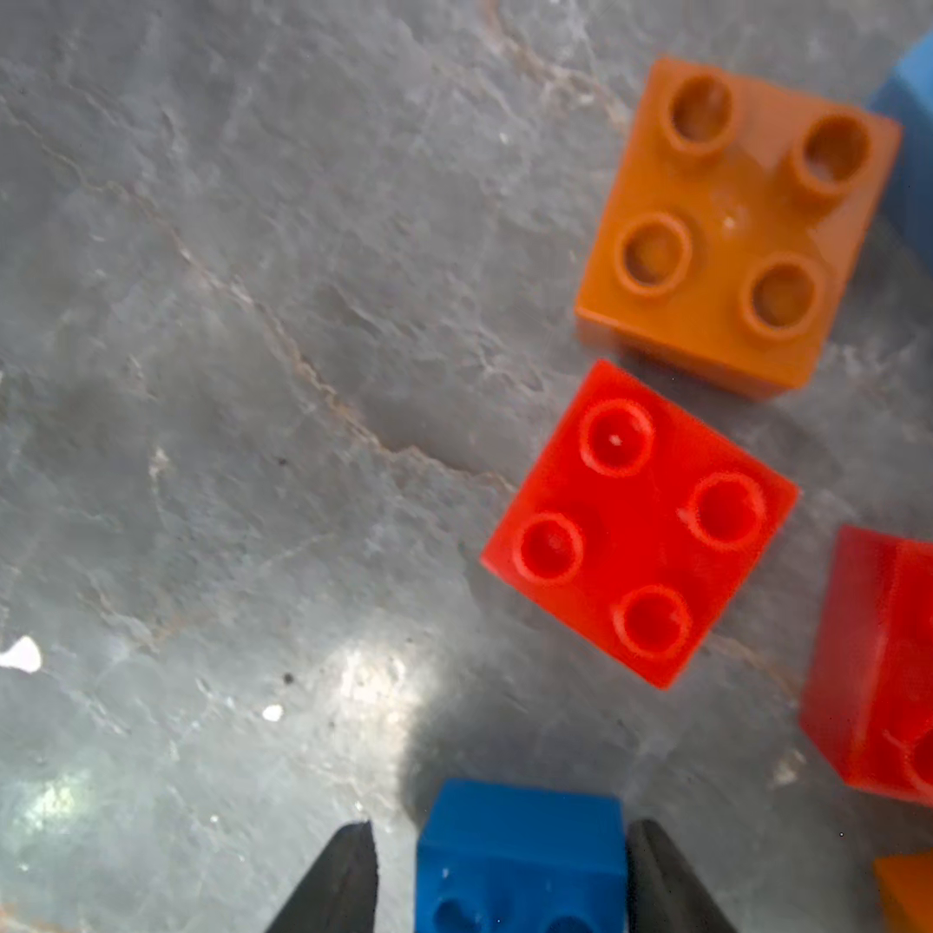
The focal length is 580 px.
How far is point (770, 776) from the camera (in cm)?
9.8
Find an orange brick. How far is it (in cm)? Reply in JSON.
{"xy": [753, 171], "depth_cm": 7.3}
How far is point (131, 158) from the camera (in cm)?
10.7
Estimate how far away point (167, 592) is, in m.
0.113
